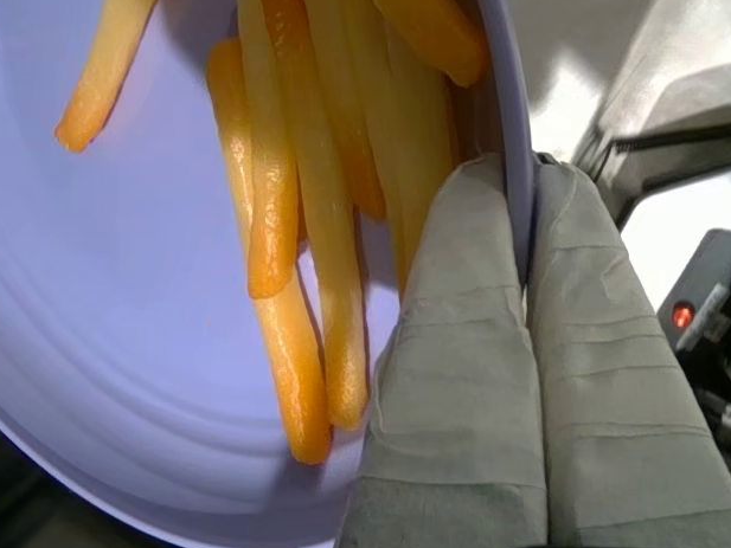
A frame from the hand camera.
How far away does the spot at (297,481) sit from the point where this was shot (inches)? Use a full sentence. Looking through the camera, the spot at (297,481) is about 7.1 in away.
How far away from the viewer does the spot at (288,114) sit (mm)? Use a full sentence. Measured from the camera, the spot at (288,114) is 144 mm away.
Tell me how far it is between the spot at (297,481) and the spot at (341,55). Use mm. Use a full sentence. Between the spot at (297,481) and the spot at (341,55), the distance is 99 mm.
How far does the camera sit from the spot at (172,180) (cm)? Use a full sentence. The spot at (172,180) sits 19.6 cm from the camera.
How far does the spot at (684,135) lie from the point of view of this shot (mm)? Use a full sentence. Seen from the camera, the spot at (684,135) lies at a depth of 897 mm.
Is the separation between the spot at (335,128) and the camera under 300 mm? yes
